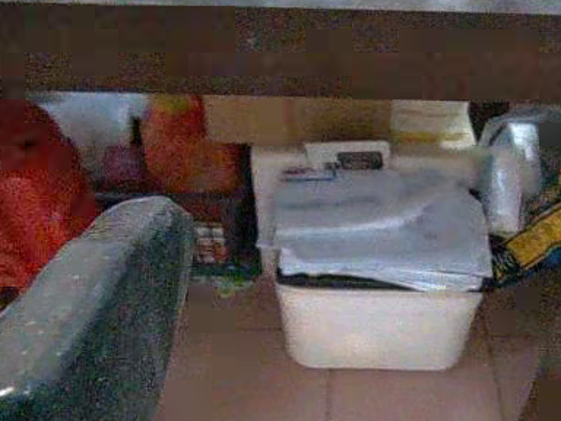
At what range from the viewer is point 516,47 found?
0.411 metres

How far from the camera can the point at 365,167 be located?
0.972m

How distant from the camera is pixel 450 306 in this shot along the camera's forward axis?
0.872 metres

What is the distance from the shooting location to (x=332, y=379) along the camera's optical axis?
3.282ft

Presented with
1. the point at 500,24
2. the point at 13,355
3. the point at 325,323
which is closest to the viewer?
the point at 13,355

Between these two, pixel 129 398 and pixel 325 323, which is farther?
pixel 325 323

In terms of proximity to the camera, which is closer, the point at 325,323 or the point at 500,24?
the point at 500,24

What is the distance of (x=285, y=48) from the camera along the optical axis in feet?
1.429

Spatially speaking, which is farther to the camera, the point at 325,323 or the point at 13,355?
the point at 325,323

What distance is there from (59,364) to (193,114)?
1.007m

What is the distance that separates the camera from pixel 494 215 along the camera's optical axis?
940 mm

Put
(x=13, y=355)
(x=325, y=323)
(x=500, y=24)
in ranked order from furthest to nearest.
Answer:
(x=325, y=323)
(x=500, y=24)
(x=13, y=355)

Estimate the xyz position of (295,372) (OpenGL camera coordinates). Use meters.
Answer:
(0.027, -0.274, -1.017)

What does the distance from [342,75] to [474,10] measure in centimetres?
11.1

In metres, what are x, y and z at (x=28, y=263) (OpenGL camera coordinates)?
(-0.288, -0.062, -0.727)

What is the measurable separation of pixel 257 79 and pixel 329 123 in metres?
0.541

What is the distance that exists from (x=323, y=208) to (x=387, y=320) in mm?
200

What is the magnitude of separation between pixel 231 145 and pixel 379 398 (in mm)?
498

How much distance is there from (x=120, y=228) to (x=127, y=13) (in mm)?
378

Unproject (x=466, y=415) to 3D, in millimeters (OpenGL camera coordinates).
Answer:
(298, -329, -926)

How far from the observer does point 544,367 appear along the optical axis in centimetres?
71.3

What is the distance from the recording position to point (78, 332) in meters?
0.067

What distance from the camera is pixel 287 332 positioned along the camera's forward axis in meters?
0.975
